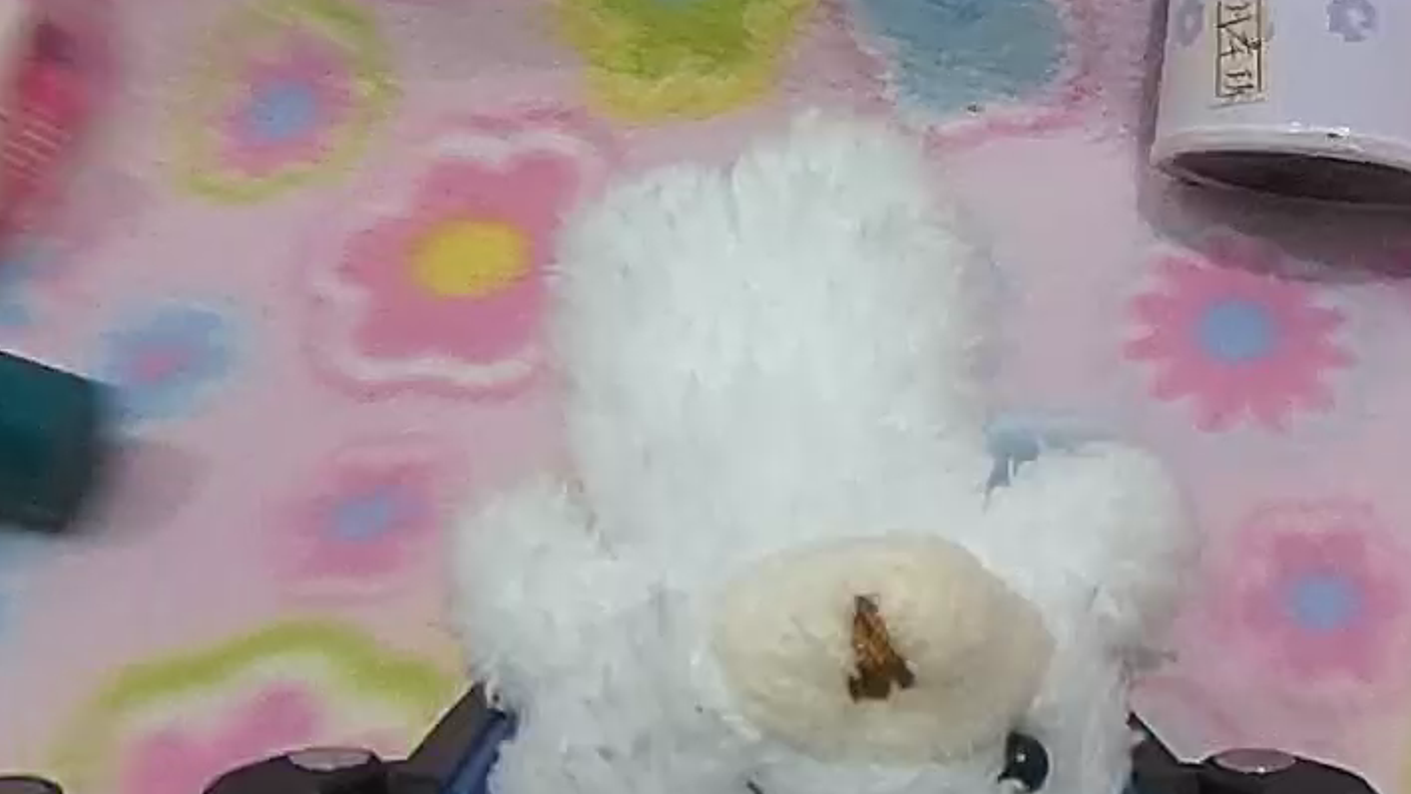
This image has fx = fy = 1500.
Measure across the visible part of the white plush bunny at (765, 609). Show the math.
True size ≈ 6.0 cm
Opposite edges: (454, 609), (1164, 609)
Apparent size = 1164 − 454 = 710 px
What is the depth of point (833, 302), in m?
0.137
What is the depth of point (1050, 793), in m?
0.100
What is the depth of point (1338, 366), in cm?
24.0
